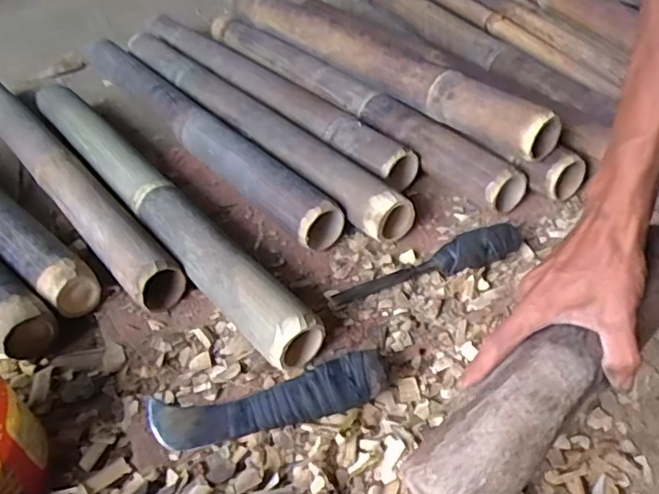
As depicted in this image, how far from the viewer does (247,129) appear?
0.75 m

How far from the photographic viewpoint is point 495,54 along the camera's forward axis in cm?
82.5

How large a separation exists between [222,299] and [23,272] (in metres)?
0.22

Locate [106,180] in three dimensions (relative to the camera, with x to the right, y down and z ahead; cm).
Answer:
(-27.2, -8.1, 72.9)

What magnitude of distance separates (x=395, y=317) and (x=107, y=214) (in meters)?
0.33

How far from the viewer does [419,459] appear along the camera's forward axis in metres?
0.39

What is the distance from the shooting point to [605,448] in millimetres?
471

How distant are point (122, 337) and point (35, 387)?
0.09 metres

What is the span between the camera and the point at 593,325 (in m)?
0.39

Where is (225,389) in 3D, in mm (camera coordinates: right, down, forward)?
(-92, 126, 530)

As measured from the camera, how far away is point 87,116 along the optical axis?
84.3 cm

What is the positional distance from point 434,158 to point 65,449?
18.64 inches

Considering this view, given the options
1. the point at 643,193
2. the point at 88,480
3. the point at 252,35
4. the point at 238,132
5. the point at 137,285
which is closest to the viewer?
the point at 643,193

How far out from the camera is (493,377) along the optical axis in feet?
1.35

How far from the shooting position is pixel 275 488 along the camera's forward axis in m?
0.45

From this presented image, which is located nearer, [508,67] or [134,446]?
[134,446]

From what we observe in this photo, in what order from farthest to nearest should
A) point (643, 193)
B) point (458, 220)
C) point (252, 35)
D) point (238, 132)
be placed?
point (252, 35) → point (238, 132) → point (458, 220) → point (643, 193)

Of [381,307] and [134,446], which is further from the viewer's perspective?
[381,307]

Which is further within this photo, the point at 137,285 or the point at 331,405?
the point at 137,285

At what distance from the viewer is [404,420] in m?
0.50

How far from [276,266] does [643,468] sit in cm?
37.7

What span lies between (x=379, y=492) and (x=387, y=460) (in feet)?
0.08

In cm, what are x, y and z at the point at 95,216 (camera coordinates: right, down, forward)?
(-25.3, -3.3, 64.6)
